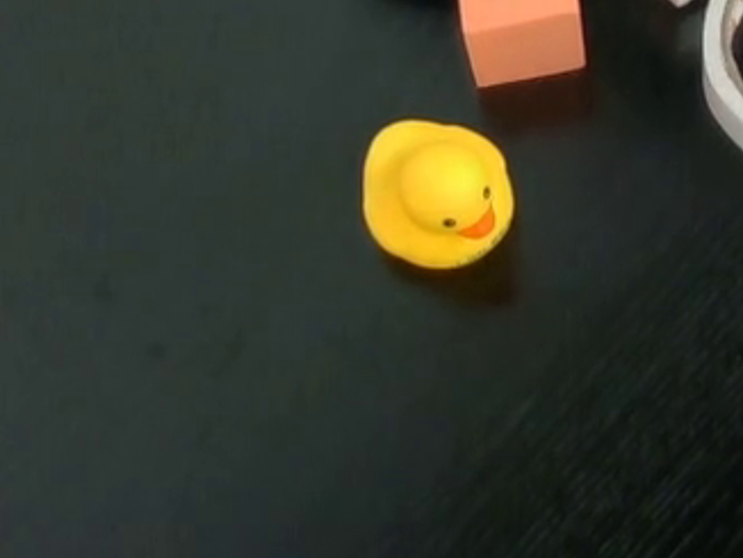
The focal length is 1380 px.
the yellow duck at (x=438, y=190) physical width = 5 cm.
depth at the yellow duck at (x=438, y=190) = 44 cm.
